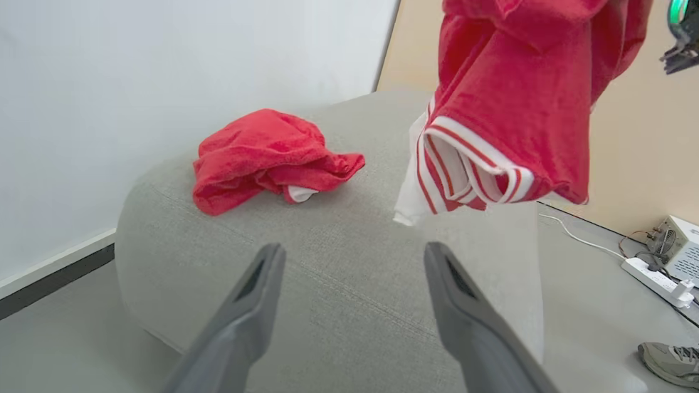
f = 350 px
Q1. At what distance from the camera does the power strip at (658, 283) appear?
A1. Close to 44 in.

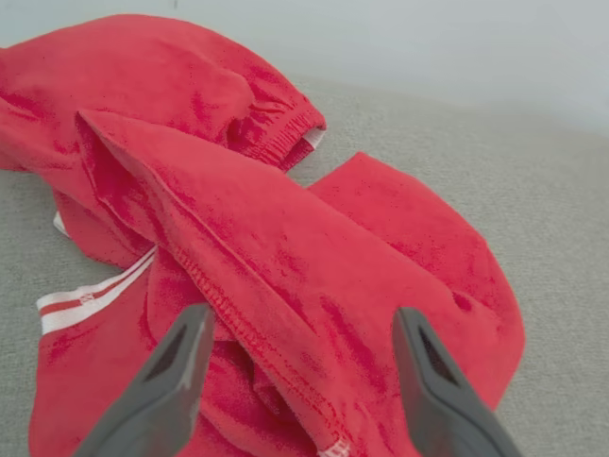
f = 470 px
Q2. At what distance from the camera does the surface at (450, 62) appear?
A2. Close to 25 in.

